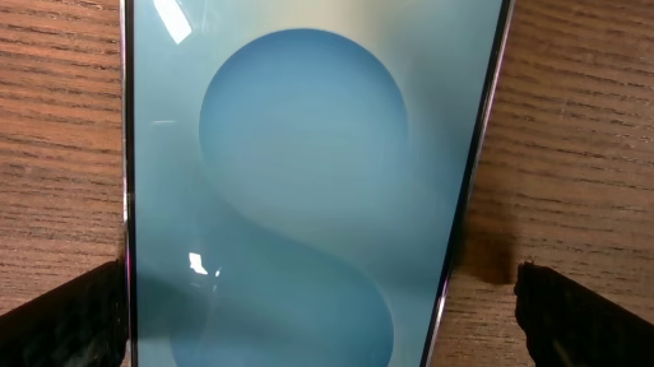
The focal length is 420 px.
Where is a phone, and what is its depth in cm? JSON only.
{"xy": [314, 21], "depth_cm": 8.1}
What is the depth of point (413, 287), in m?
0.100
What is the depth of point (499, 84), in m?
0.089
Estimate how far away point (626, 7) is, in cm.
8.6
